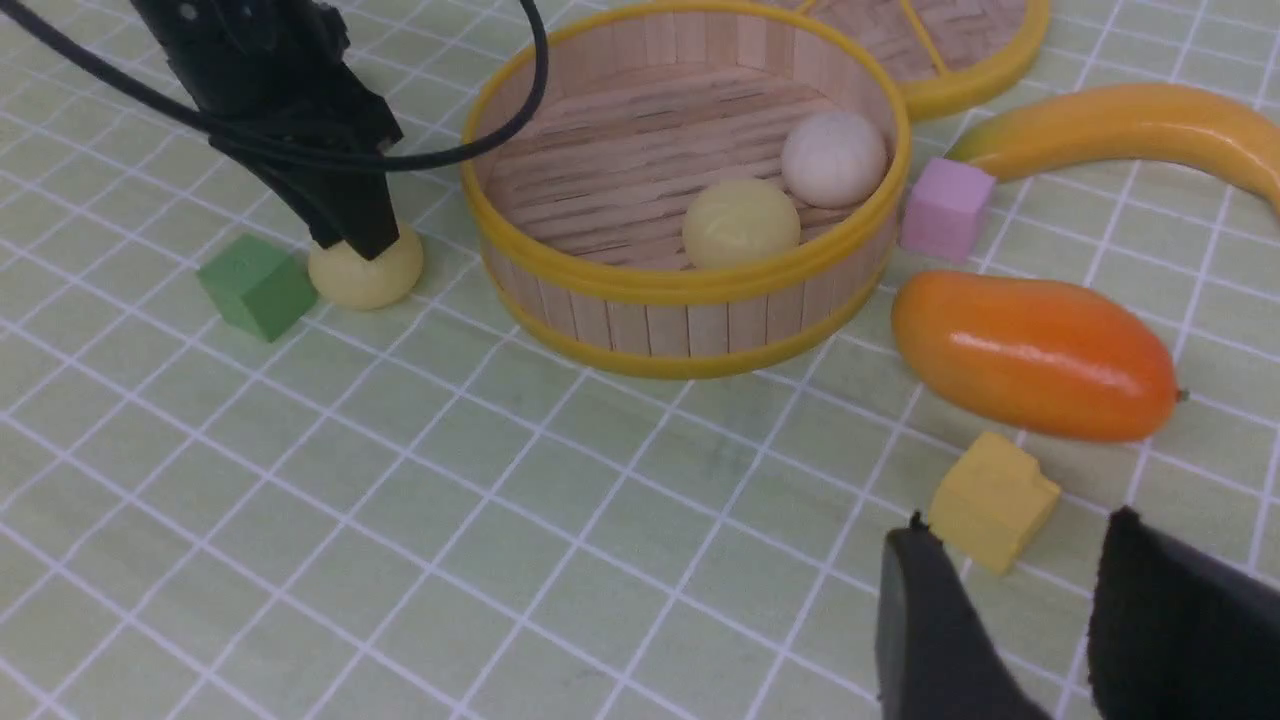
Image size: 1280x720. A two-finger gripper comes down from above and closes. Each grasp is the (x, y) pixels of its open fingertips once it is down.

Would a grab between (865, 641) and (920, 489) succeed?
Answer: No

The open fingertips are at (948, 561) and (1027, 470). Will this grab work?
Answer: Yes

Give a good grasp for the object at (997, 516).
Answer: [[958, 430], [1010, 614]]

